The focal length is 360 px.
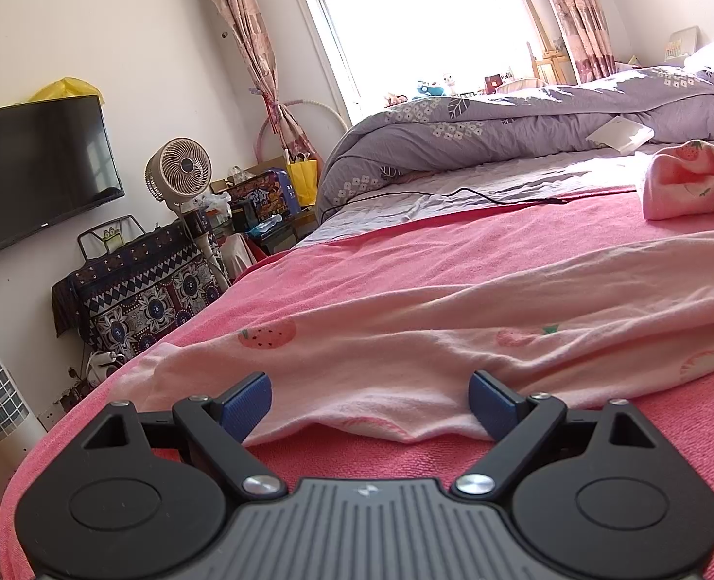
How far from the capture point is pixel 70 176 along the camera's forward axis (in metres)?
1.035

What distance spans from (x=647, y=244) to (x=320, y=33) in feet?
8.892

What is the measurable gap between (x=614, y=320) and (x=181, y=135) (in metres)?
2.241

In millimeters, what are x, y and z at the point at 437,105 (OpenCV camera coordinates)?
(226, -528, 923)

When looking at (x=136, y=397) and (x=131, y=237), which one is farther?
(x=131, y=237)

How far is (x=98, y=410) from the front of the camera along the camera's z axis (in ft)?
0.671

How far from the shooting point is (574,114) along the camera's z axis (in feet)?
2.518

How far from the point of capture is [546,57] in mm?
1788

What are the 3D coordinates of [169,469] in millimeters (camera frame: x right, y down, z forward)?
(-38, 36, 59)

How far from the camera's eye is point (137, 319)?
112.0cm

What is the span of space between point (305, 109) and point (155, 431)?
8.691ft

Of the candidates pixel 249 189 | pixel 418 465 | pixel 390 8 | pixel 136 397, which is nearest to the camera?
pixel 418 465

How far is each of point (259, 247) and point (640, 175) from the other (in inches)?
65.75

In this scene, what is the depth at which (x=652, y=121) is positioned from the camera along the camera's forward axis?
2.153 feet

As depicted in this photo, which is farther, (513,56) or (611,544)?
(513,56)

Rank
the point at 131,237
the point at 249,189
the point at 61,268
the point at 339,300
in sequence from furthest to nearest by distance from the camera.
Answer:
the point at 249,189
the point at 131,237
the point at 61,268
the point at 339,300

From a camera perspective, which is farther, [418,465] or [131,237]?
[131,237]

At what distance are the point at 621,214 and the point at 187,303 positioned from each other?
4.683ft

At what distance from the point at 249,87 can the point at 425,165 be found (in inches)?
79.11

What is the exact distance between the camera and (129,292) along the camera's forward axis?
110.2cm

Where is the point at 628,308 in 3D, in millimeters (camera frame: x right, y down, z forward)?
(132, 9, 141)

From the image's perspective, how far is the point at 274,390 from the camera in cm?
16.3

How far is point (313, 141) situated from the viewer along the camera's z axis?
2.430m
